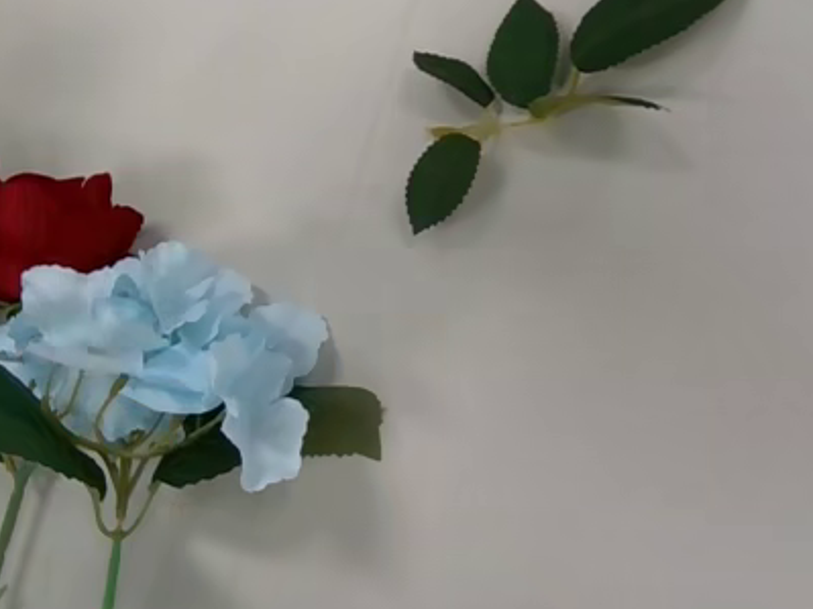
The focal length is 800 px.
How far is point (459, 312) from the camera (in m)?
0.32
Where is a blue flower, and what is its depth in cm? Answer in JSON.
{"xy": [117, 355], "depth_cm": 28.3}
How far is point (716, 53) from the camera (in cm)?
30.4
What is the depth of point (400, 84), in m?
0.37
